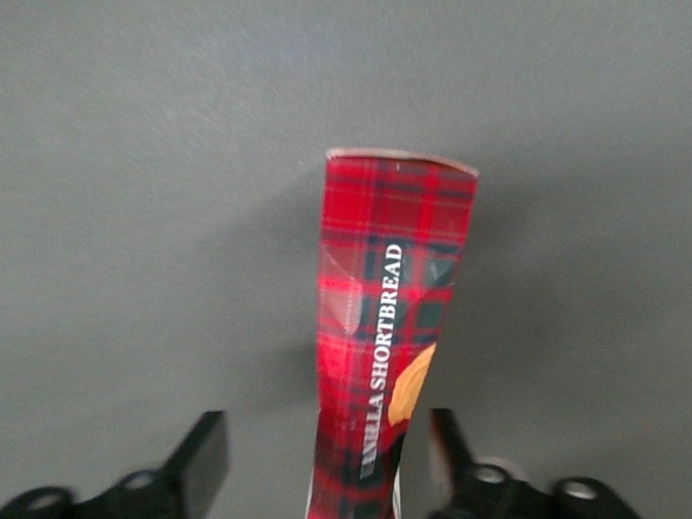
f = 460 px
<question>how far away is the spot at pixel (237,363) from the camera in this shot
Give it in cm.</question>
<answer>23.5cm</answer>
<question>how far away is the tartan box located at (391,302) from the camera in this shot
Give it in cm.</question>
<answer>12.6cm</answer>
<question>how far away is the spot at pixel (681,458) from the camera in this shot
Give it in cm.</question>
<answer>24.7cm</answer>
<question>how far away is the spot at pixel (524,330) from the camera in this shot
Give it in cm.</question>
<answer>23.1cm</answer>
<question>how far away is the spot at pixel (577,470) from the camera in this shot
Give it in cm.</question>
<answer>24.9cm</answer>
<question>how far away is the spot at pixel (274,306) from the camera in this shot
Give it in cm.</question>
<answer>22.8cm</answer>
